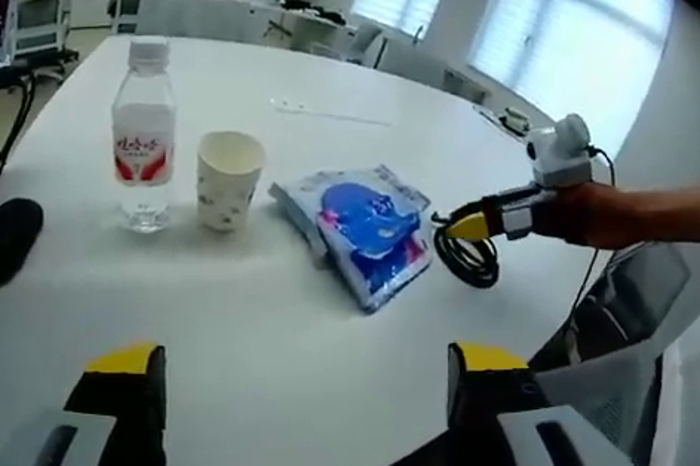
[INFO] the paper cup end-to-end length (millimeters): 98
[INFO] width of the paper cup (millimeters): 52
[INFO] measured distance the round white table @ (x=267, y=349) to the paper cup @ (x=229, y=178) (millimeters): 139
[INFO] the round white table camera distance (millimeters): 223
